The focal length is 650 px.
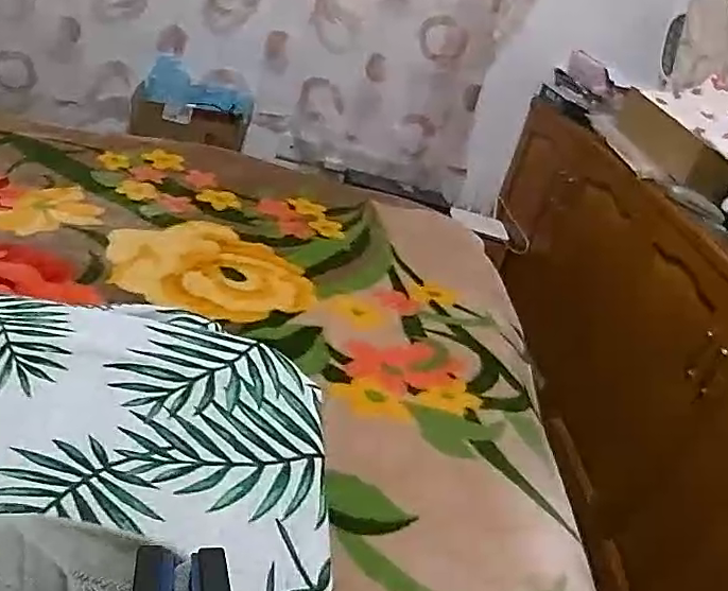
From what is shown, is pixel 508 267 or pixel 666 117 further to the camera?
pixel 508 267

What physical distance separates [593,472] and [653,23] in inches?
58.61

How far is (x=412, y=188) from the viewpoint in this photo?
85.92 inches

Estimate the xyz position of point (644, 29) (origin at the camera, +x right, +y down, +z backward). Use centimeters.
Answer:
(99.7, -91.2, -203.3)

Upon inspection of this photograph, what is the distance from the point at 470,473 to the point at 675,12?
199.0 cm

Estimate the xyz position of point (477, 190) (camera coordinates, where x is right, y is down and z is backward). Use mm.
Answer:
(394, -359, -2273)

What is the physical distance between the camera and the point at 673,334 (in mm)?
1402

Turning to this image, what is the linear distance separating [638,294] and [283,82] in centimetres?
119.0

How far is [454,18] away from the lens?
1.98 m

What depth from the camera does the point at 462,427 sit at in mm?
822

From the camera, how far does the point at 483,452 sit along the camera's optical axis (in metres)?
0.80

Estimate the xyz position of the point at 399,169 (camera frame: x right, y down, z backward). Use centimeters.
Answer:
(12.7, -40.8, -218.0)

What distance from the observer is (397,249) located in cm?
124.9

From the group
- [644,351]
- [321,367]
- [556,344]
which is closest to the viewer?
[321,367]

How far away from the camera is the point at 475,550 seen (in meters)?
0.65

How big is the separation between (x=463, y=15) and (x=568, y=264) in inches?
32.05

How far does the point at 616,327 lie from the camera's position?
159.2 centimetres

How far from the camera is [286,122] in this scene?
81.59 inches

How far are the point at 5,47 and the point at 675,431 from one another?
208.3cm

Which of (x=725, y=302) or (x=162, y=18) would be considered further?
(x=162, y=18)

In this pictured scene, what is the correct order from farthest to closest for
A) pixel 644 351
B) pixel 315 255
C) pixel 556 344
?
1. pixel 556 344
2. pixel 644 351
3. pixel 315 255

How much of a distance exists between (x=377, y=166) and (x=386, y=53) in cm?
36.8

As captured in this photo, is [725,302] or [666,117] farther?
[666,117]
